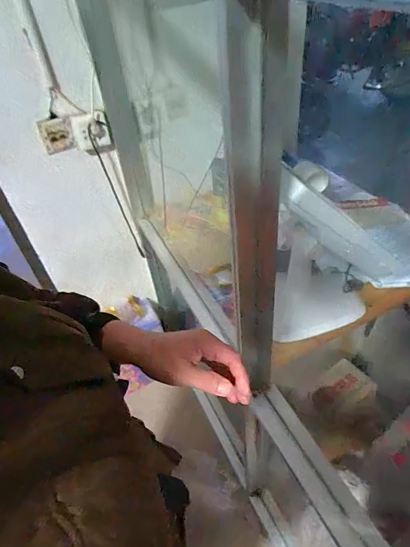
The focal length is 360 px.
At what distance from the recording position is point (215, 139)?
1079 mm

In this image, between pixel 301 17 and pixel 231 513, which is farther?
pixel 231 513

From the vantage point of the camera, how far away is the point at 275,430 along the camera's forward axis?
684 mm

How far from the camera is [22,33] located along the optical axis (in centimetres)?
82.7

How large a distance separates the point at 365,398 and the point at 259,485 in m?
0.459

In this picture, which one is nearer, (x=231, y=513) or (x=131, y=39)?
(x=131, y=39)

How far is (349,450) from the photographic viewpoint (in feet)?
3.658

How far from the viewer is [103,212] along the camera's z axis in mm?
1144

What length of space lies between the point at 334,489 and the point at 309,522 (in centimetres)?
58.2

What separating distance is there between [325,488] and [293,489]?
649 mm

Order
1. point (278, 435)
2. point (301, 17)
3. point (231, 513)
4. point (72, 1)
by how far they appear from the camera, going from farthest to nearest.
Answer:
point (231, 513)
point (72, 1)
point (278, 435)
point (301, 17)

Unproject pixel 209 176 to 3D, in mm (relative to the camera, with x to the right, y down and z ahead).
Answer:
(15, -310, 1158)

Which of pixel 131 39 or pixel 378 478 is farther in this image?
pixel 378 478

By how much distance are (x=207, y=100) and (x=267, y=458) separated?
1152 mm

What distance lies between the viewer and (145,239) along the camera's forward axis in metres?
1.242

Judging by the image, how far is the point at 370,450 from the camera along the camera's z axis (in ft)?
3.556

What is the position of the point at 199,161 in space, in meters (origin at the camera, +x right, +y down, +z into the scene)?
(-0.016, -0.356, 1.143)

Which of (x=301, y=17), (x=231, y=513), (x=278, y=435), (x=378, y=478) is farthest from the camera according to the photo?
(x=231, y=513)

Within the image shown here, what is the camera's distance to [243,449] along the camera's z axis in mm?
1272

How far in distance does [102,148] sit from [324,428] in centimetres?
109.9

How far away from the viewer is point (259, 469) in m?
1.227

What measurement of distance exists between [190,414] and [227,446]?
176 millimetres

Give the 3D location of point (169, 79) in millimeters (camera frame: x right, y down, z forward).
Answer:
(-98, -534, 996)
